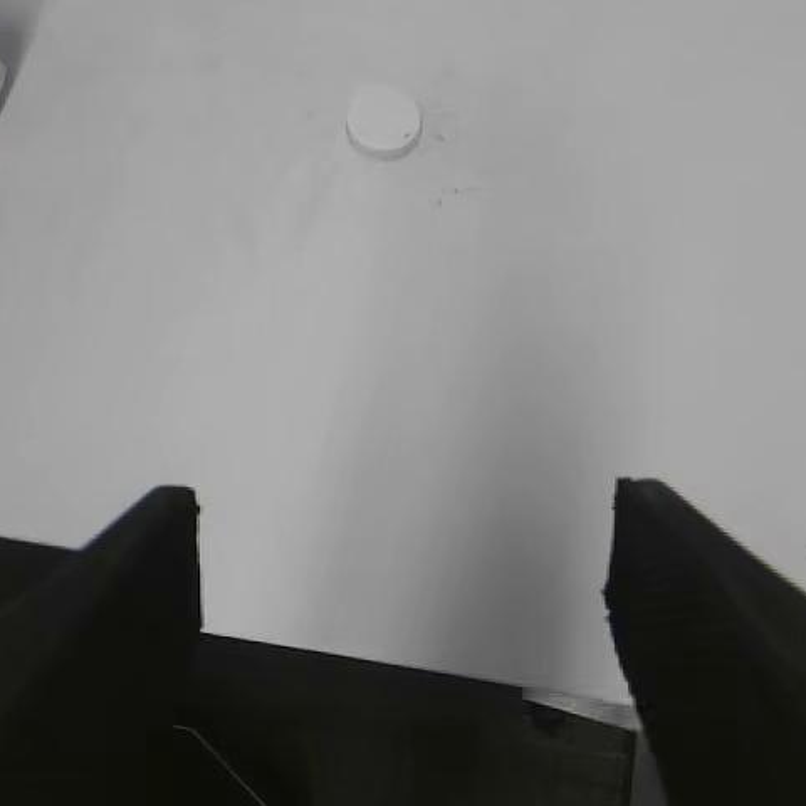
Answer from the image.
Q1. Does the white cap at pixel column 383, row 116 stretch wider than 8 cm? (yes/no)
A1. No

